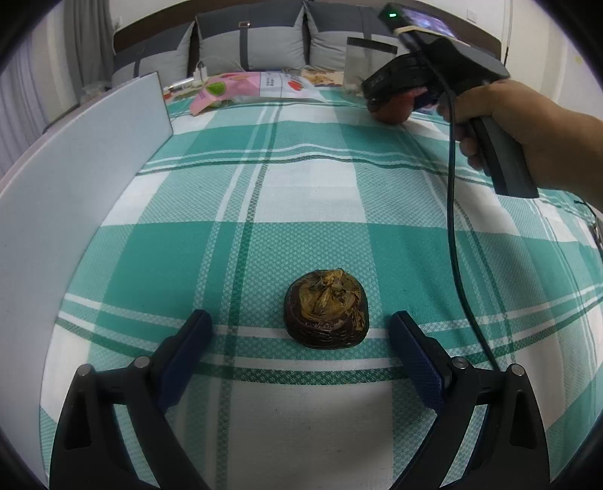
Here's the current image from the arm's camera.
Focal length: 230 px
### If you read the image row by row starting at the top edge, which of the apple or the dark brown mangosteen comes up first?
the apple

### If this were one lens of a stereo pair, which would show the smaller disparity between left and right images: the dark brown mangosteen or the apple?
the apple

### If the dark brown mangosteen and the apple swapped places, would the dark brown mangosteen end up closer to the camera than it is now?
no

